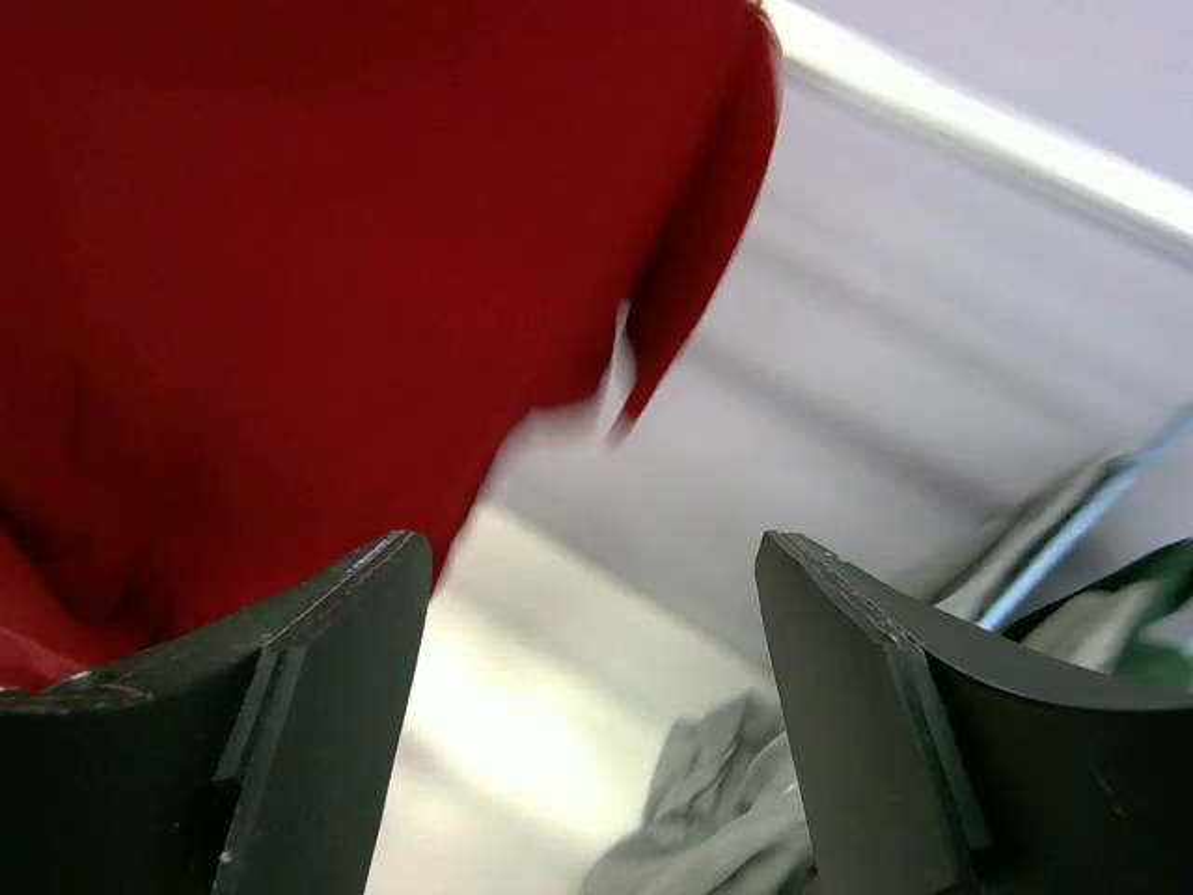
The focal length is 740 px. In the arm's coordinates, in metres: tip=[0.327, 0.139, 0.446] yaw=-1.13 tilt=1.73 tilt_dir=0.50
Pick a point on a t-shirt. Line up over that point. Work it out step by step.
T-shirt: pixel (321, 241)
Where the gripper would land: below the image
Gap right in the image: about -0.101 m
Gap up in the image: about 0.178 m
Image right, in the arm's axes = (cos(yaw), sin(yaw)) = (cos(-1.13), sin(-1.13)) = (0.427, -0.904)
Image up, in the arm's axes = (-sin(yaw), cos(yaw)) = (0.904, 0.427)
Move = gap right * image right + gap up * image up = -0.101 * (0.427, -0.904) + 0.178 * (0.904, 0.427) = (0.118, 0.167) m
Goal = tip + move = (0.327, 0.139) + (0.118, 0.167) = (0.445, 0.306) m
Length of the move = sqrt(0.118^2 + 0.167^2) = 0.204 m
Lined up already (within 0.02 m)? 0.204 >= 0.02, so no
